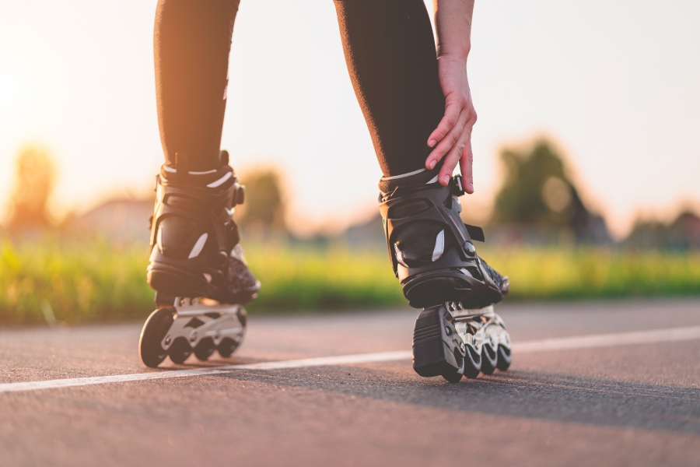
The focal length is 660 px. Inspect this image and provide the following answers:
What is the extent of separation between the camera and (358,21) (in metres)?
1.82

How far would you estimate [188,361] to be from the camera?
2.10 m

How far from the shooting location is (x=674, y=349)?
9.12 feet

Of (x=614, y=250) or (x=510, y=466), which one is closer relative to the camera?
(x=510, y=466)

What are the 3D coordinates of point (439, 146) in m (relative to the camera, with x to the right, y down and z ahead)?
(0.23, -0.23, 1.74)

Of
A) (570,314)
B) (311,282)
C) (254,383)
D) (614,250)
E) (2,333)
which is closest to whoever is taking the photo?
(254,383)

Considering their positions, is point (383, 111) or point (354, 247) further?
point (354, 247)

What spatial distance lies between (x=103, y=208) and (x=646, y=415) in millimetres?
71383

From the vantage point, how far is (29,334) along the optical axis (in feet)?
11.0

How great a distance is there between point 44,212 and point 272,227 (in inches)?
2228

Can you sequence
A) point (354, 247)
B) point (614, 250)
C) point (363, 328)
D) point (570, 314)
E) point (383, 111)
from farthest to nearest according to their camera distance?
point (614, 250) > point (354, 247) > point (570, 314) > point (363, 328) > point (383, 111)

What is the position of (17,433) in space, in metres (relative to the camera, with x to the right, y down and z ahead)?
(-0.50, 0.30, 1.00)

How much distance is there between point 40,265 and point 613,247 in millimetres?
12138

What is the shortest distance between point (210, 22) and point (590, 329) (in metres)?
3.04

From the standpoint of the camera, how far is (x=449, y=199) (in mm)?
1759

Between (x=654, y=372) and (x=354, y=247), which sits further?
(x=354, y=247)

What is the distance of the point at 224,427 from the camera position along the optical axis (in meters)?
1.07

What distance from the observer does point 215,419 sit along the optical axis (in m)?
1.12

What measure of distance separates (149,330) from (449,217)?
0.88 m

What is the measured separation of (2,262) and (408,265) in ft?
12.7

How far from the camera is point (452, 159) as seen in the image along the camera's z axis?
1759 millimetres

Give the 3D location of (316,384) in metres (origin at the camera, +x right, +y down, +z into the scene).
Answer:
(-0.08, 0.35, 1.52)

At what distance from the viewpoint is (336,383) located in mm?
1559
